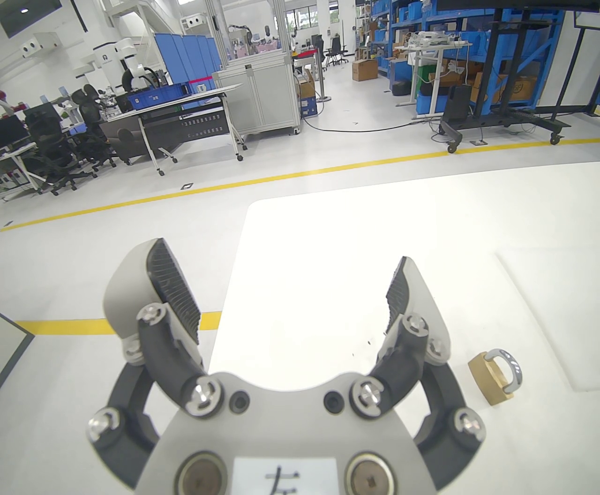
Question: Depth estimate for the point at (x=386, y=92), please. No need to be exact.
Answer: 151 inches

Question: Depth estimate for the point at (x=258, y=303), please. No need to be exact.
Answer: 14 inches

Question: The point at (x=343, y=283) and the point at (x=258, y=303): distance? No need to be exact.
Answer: 5 inches

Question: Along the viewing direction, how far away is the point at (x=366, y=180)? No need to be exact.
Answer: 78 inches

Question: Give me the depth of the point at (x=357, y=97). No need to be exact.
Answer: 154 inches

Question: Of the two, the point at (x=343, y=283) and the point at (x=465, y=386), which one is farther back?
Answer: The point at (x=343, y=283)

